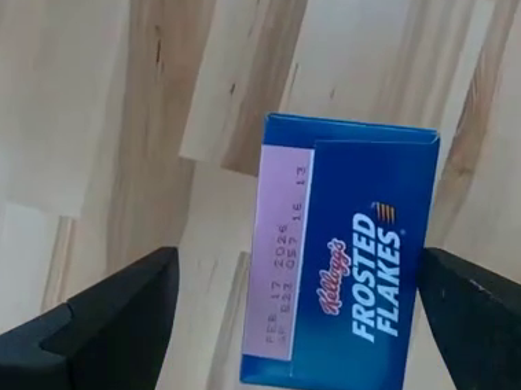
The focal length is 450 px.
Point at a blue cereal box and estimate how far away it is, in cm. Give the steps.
Pixel: (344, 271)
Edge pixels: (253, 246), (416, 266)
Span in pixels = √((416 − 253)² + (266 − 246)²) = 164 px
Physical span ≈ 3.9 cm
Depth = focal length × physical span / span in pixels = 450 × 3.9 / 164 = 10.7 cm
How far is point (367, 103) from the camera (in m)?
0.222
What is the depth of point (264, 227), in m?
0.108
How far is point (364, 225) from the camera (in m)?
0.105
